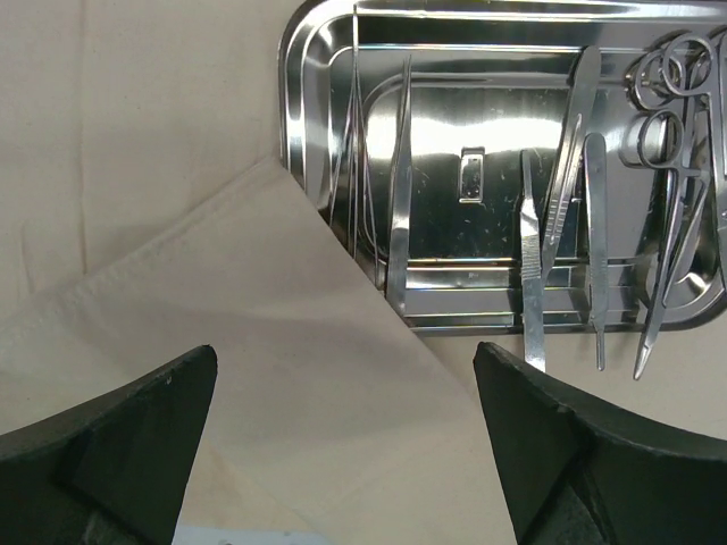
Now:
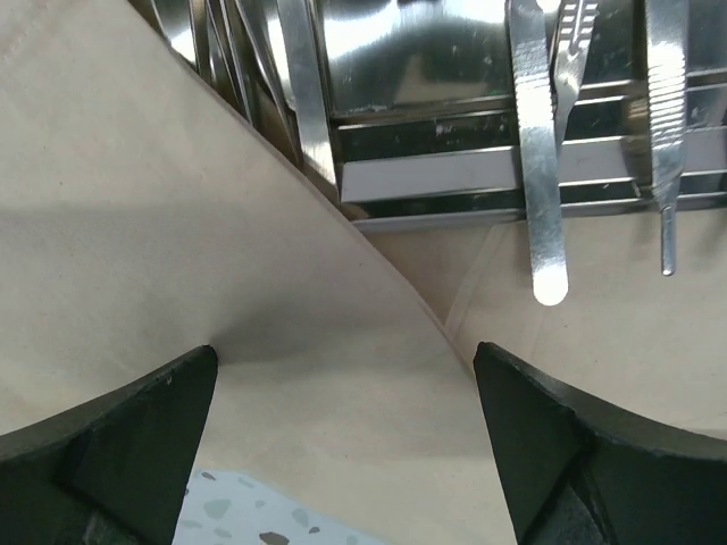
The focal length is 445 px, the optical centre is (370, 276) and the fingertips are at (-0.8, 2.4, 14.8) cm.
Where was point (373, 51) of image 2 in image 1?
[439, 227]
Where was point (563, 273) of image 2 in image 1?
[543, 366]
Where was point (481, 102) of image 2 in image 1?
[498, 262]
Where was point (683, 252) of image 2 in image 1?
[606, 357]
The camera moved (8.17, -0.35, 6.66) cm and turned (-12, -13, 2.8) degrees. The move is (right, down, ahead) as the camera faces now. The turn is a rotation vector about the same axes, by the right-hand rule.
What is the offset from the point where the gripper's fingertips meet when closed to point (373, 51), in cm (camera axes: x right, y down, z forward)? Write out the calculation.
In image 1: (439, 227)
Lens distortion: small
Corrected for the turn = (439, 227) rotated by (12, 13, -2.8) degrees = (550, 115)
Disparity in x = 550 - 373 = 177 px
Pixels from centre = 550 - 370 = 180 px
Depth = (focal length × move right - pixels from centre × move ahead) / disparity = (445 × 8.17 - 180 × 6.66) / 177 = (3635.65 - 1198.8) / 177 = 2436.85 / 177 = 13.8 cm
Right of the camera = (x - centre x) × depth / focal length = (373 - 370) × 13.8 / 445 = 0.1 cm
Down from the camera = (y - centre y) × depth / focal length = (51 - 276) × 13.8 / 445 = -7.0 cm
Offset = (right, down, depth) - fingertips = (0.1, -7.0, 13.8) - (-0.8, 2.4, 14.8) = (0.9, -9.4, -1.0) cm
Between the fingers? no
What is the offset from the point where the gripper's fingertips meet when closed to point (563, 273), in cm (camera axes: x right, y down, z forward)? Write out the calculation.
In image 1: (543, 366)
Lens distortion: small
Corrected for the turn = (543, 366) rotated by (12, 13, -2.8) degrees = (671, 264)
Disparity in x = 671 - 563 = 108 px
Pixels from centre = 671 - 370 = 301 px
Depth = (focal length × move right - pixels from centre × move ahead) / disparity = (445 × 8.17 - 301 × 6.66) / 108 = (3635.65 - 2004.66) / 108 = 1630.99 / 108 = 15.1 cm
Right of the camera = (x - centre x) × depth / focal length = (563 - 370) × 15.1 / 445 = 6.5 cm
Down from the camera = (y - centre y) × depth / focal length = (273 - 276) × 15.1 / 445 = -0.1 cm
Offset = (right, down, depth) - fingertips = (6.5, -0.1, 15.1) - (-0.8, 2.4, 14.8) = (7.3, -2.5, 0.3) cm
Between the fingers? no
